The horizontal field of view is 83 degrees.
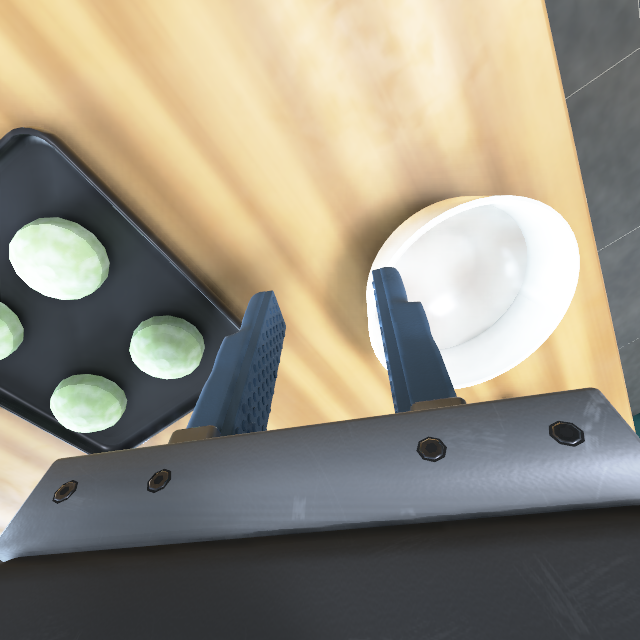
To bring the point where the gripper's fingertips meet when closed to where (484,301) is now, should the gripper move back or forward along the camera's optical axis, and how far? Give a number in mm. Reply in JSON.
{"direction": "forward", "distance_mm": 125}

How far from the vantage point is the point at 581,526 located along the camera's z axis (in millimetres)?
46

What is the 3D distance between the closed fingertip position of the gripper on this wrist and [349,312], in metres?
0.131

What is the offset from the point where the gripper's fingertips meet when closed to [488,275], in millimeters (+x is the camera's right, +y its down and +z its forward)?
(125, -25, 118)

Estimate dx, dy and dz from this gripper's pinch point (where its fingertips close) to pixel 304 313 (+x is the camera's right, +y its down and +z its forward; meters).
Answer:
(-0.015, 0.004, 0.124)

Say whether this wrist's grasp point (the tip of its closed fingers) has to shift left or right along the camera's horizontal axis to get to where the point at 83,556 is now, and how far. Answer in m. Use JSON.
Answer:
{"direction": "left", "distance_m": 0.042}

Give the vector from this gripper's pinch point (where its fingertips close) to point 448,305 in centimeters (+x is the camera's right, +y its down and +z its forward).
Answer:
(10.0, -0.3, 13.4)

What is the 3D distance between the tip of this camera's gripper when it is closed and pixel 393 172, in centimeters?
12.6

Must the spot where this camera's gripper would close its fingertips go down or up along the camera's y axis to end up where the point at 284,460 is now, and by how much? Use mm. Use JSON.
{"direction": "down", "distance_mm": 34}

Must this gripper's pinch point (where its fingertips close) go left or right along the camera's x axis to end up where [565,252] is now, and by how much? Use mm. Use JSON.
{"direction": "right", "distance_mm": 147}

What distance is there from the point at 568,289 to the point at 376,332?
12.5 centimetres

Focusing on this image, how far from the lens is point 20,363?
0.261 metres

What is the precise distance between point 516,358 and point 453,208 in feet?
0.424

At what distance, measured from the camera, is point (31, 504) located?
0.232 feet

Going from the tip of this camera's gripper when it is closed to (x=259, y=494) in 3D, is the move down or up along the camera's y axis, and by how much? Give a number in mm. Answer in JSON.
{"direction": "down", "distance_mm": 38}

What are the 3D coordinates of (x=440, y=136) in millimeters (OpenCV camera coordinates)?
(76, -116, 226)

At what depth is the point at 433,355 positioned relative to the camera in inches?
3.76

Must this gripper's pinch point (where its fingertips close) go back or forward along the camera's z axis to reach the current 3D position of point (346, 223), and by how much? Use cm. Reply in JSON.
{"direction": "forward", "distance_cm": 9.2}

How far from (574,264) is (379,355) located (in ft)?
0.428

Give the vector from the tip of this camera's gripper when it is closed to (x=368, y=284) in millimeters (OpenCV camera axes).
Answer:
(29, -15, 82)
